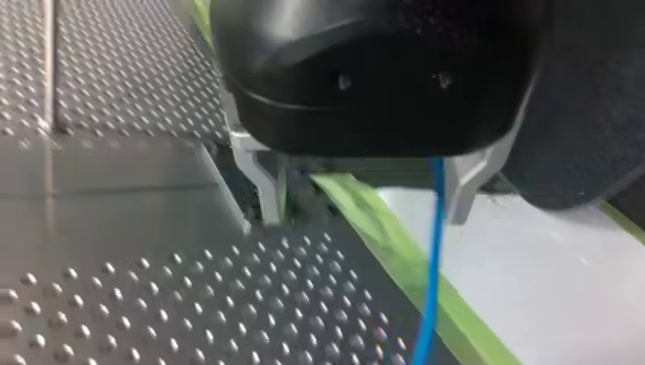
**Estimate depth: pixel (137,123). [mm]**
396 millimeters

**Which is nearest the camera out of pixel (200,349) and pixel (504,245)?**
pixel (200,349)

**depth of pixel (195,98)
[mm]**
463 millimeters

